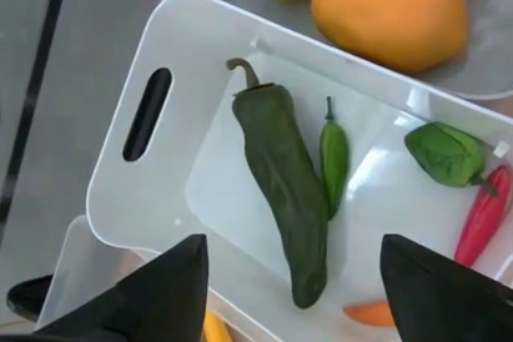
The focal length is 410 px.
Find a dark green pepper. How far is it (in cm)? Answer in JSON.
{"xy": [276, 155], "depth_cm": 22.1}
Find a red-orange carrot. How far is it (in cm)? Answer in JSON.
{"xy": [371, 313], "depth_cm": 23.1}
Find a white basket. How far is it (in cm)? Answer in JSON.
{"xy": [162, 197], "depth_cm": 26.5}
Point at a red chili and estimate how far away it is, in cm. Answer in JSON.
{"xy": [493, 200], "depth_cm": 19.8}
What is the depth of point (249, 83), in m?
0.247
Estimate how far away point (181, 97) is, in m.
0.240
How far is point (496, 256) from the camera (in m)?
0.184
